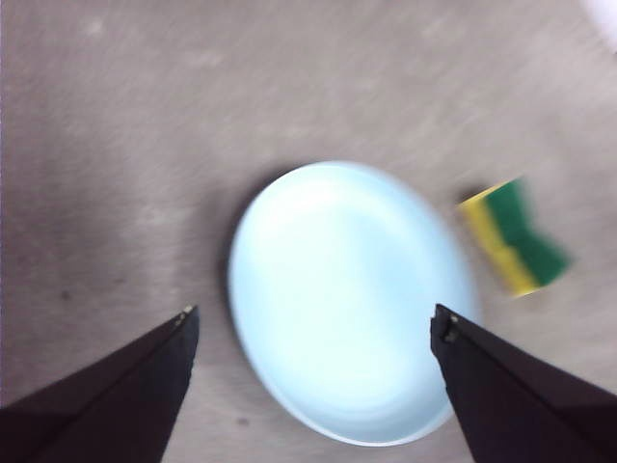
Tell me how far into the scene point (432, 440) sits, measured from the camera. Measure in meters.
0.320
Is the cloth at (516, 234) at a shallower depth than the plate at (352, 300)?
No
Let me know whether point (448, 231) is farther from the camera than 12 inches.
Yes
